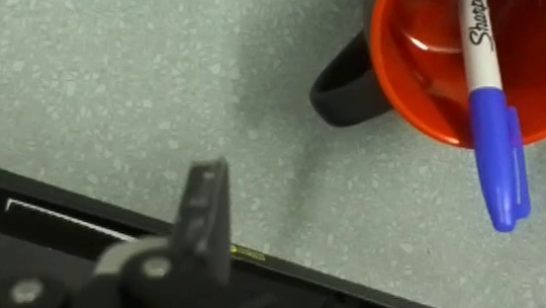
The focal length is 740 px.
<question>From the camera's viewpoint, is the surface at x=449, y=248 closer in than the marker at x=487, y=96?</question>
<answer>No</answer>
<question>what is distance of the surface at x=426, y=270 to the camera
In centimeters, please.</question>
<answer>40.7 centimeters</answer>
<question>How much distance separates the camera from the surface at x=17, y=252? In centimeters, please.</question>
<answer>33.3 centimeters</answer>
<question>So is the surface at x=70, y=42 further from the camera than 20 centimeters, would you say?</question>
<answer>Yes</answer>
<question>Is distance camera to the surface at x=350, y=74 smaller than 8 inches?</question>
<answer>No</answer>
